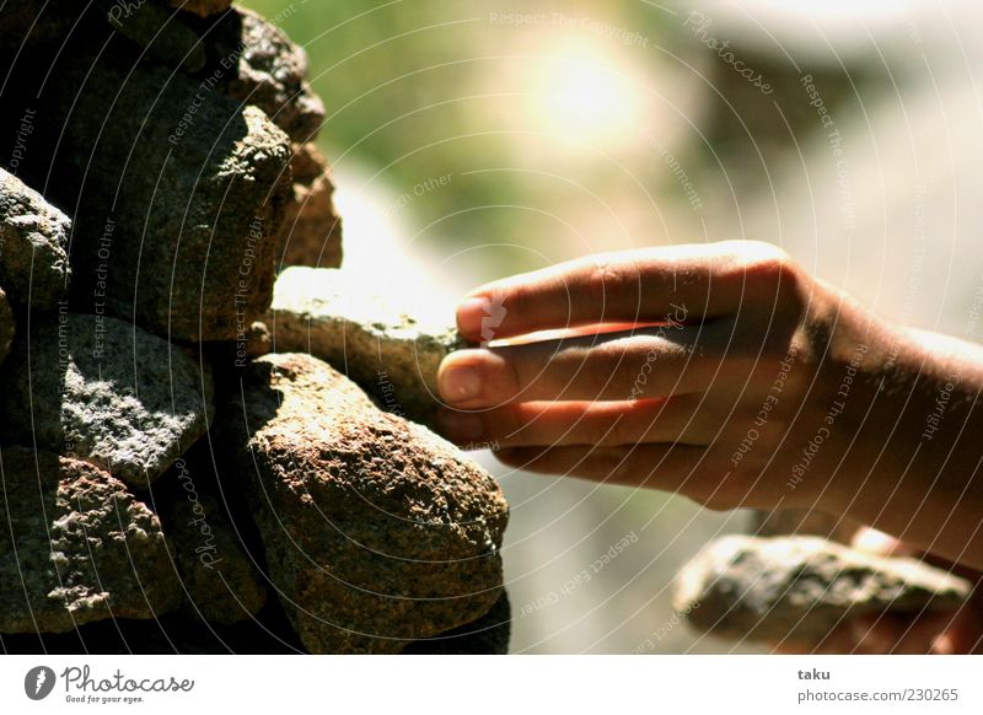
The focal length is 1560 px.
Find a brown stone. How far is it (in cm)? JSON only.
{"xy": [167, 195], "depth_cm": 59.6}
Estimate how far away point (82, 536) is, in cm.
55.5
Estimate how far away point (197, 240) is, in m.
0.593
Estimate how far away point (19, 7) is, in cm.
59.2
